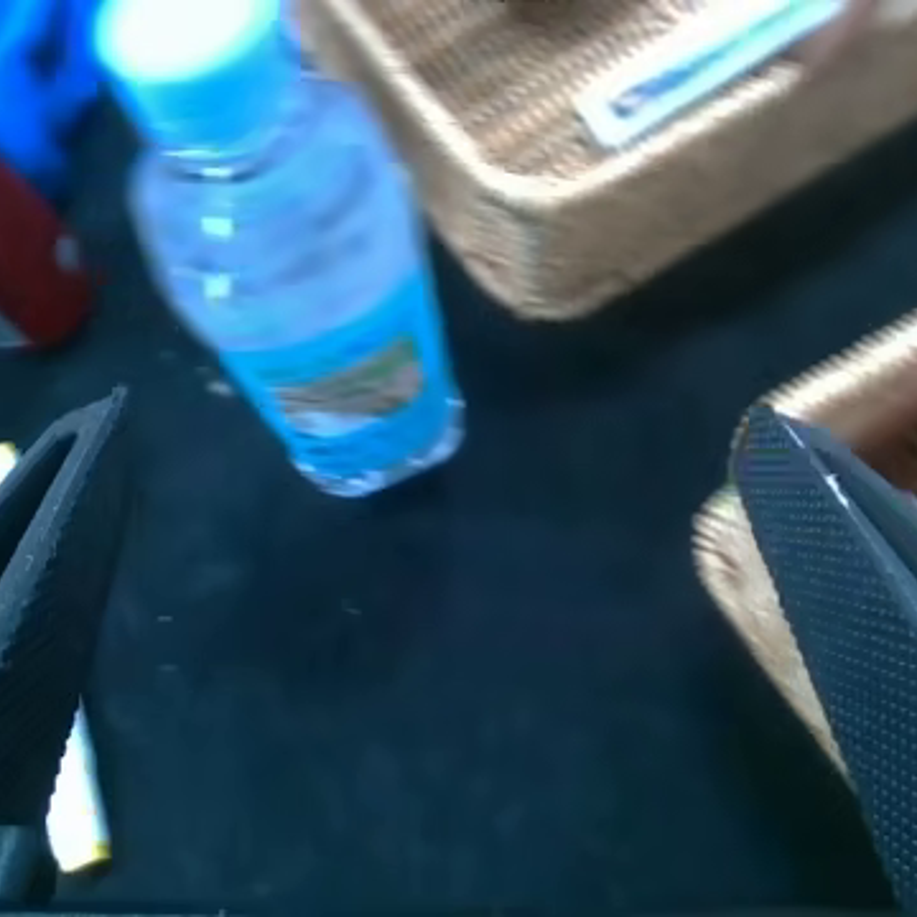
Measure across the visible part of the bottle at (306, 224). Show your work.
Real size ≈ 5.9 cm
Endpoints: (153, 275), (409, 190)
Apparent size = sqrt((409 - 153)^2 + (275 - 190)^2) = 270 px
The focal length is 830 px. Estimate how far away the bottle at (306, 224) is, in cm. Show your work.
Distance from the camera = focal length * real size / apparent size = 830 * 5.9 / 270 = 18.1 cm
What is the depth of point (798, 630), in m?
0.11
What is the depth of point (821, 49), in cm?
22.2
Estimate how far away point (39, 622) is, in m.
0.09
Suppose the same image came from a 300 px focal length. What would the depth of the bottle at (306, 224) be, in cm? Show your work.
Distance from the camera = focal length * real size / apparent size = 300 * 5.9 / 270 = 6.6 cm
